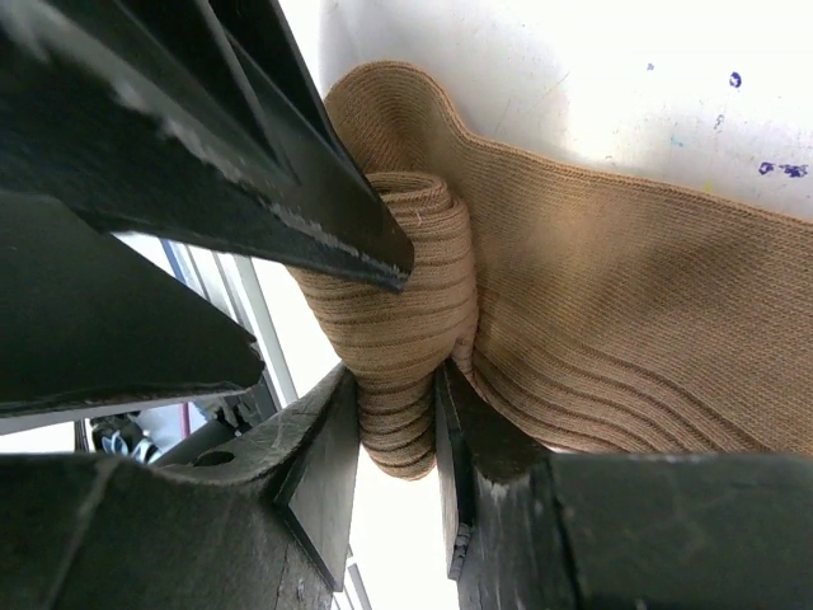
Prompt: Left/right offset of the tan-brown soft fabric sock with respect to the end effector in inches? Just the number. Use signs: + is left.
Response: -2.0

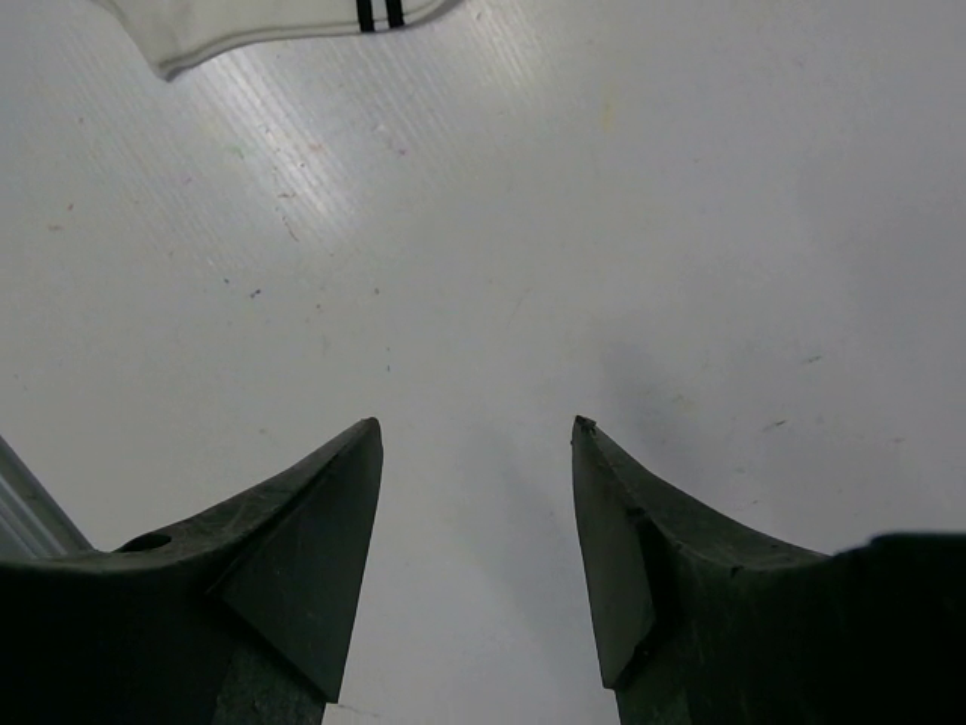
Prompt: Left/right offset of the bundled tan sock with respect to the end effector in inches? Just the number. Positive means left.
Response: +5.6

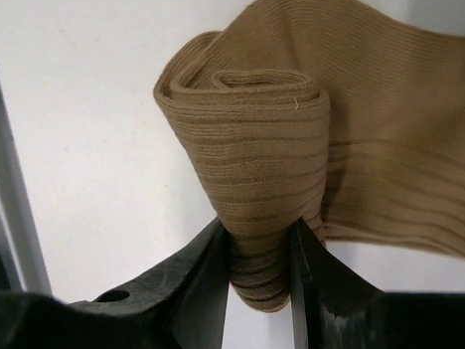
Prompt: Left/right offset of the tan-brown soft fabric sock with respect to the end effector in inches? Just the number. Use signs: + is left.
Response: -0.7

